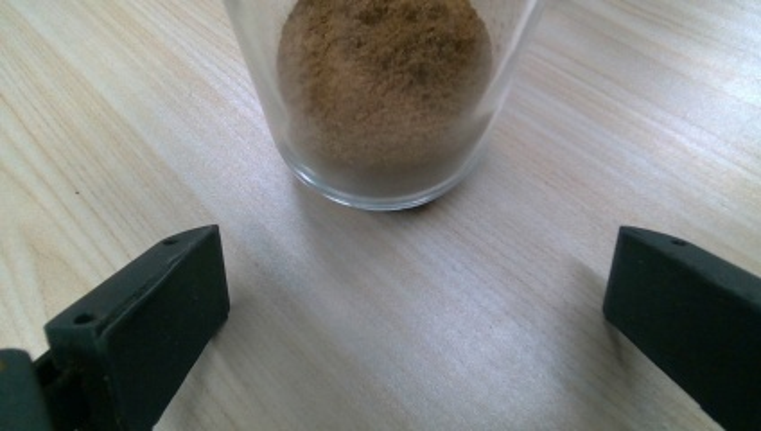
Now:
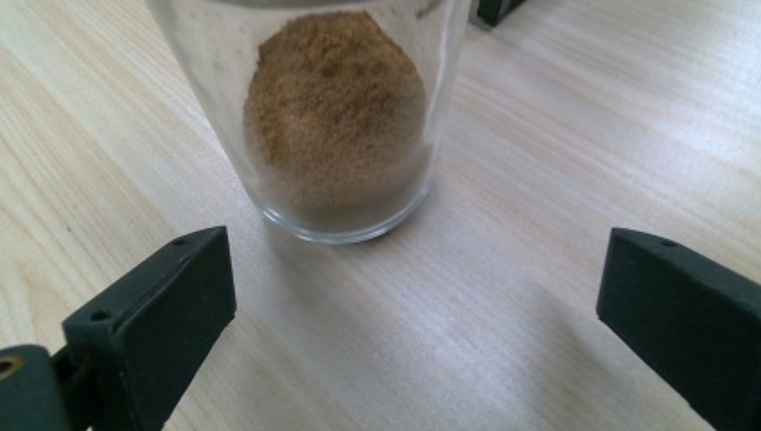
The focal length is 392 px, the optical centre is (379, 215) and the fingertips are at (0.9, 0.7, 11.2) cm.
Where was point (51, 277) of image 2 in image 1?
[59, 244]
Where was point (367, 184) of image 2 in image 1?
[426, 138]
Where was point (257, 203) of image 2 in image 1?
[291, 161]
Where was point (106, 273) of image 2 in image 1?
[121, 241]
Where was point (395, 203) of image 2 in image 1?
[453, 164]
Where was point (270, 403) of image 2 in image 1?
[309, 386]
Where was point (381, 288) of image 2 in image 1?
[428, 261]
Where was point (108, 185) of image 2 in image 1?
[118, 145]
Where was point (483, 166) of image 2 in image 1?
[537, 129]
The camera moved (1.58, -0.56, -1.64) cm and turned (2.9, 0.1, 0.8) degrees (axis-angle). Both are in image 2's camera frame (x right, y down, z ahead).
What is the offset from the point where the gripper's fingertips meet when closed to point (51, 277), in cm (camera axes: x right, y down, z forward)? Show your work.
Match in image 1: (59, 244)
Lens distortion: small
With the camera's turn undone = (59, 244) rotated by (-2.9, -0.1, -0.8) degrees = (57, 269)
Disparity in y = 269 - 277 = -8 px, too small to triangulate
Depth ≈ 14.7 cm
Right of the camera ≈ -12.5 cm
Down from the camera ≈ 2.4 cm
From the fingertips = (right, down, depth) - fingertips = (-12.5, 2.4, 14.7) - (0.9, 0.7, 11.2) = (-13.4, 1.7, 3.5) cm
If I closed now, would that point be between the fingertips? no
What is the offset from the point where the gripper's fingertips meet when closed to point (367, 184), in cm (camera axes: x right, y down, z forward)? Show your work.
Match in image 1: (426, 138)
Lens distortion: small
With the camera's turn undone = (426, 138) rotated by (-2.9, -0.1, -0.8) degrees = (424, 158)
Disparity in x = 424 - 367 = 57 px
Pixels from centre = 424 - 379 = 45 px
Depth = (focal length · move right - pixels from centre · move ahead) / disparity = (392 · 1.58 - 45 · (-1.64)) / 57 = (619.36 - (-73.8)) / 57 = 693.16 / 57 = 12.2 cm
Right of the camera = (x - centre x) · depth / focal length = (367 - 379) · 12.2 / 392 = -0.4 cm
Down from the camera = (y - centre y) · depth / focal length = (184 - 215) · 12.2 / 392 = -1.0 cm
From the fingertips = (right, down, depth) - fingertips = (-0.4, -1.0, 12.2) - (0.9, 0.7, 11.2) = (-1.3, -1.7, 1.0) cm
If I closed now, would that point be between the fingertips? maybe
